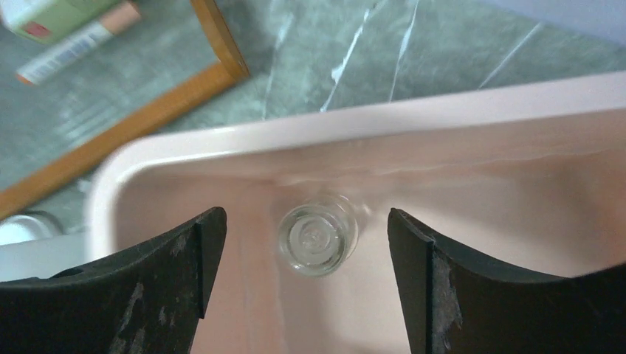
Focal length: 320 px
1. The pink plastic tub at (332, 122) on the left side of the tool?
no
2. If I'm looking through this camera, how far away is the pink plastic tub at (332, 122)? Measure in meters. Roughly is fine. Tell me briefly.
Close to 0.11 metres.
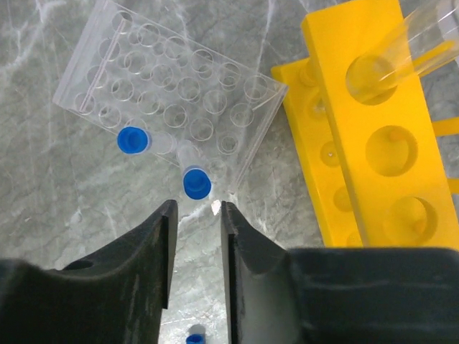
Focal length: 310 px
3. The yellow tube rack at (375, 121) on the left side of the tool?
no
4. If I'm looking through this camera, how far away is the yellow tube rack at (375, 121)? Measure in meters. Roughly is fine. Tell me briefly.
Close to 0.13 metres.
